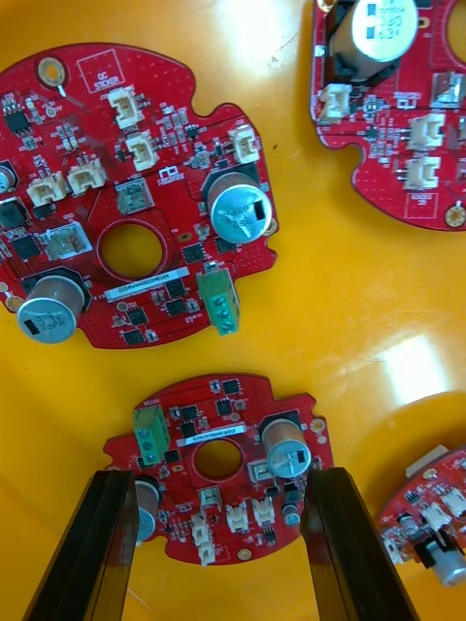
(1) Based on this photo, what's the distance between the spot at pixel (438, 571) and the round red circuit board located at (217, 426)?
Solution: around 13.0 centimeters
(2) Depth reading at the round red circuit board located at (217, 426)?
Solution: around 15.1 centimeters
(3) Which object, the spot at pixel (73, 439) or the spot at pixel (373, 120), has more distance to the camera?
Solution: the spot at pixel (73, 439)
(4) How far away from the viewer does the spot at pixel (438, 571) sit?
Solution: around 17.6 centimeters
